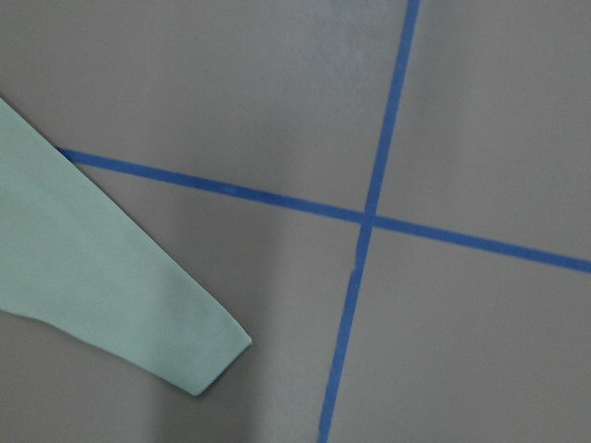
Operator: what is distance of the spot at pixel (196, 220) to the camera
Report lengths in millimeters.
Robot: The spot at pixel (196, 220) sits about 367 millimeters away.
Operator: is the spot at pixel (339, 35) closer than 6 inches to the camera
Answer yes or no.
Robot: no
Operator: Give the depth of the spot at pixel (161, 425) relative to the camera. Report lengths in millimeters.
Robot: It's 366 millimeters away.
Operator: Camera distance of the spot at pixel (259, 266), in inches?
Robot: Approximately 14.4 inches.
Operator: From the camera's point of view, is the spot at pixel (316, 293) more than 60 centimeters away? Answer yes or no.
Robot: no
